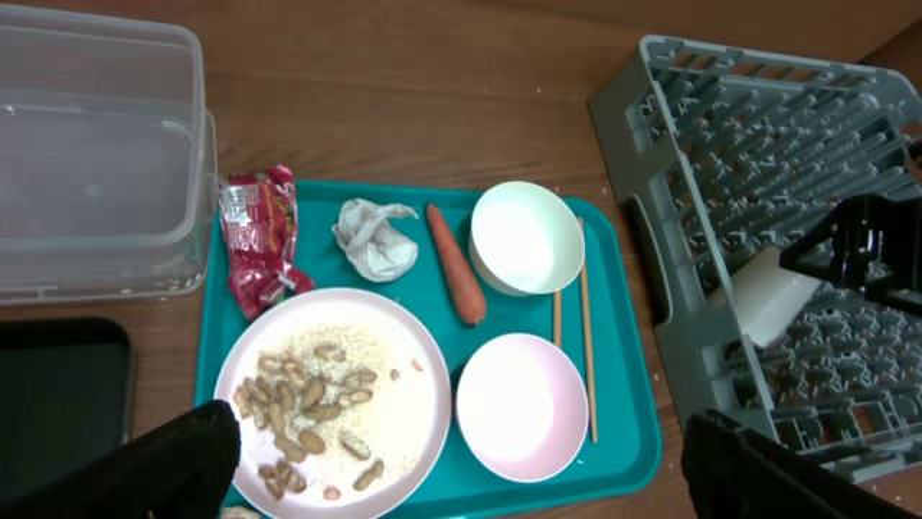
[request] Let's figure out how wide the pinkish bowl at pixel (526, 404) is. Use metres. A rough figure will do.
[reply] 0.12 metres or so.
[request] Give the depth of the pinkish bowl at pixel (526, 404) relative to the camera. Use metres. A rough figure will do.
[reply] The pinkish bowl at pixel (526, 404) sits about 0.43 metres away.
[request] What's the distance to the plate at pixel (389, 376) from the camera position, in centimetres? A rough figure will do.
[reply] Maybe 41 centimetres.
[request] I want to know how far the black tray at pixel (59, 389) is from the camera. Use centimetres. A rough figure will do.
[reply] 34 centimetres, roughly.
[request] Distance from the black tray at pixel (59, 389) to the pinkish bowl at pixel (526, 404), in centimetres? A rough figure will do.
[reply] The distance is about 37 centimetres.
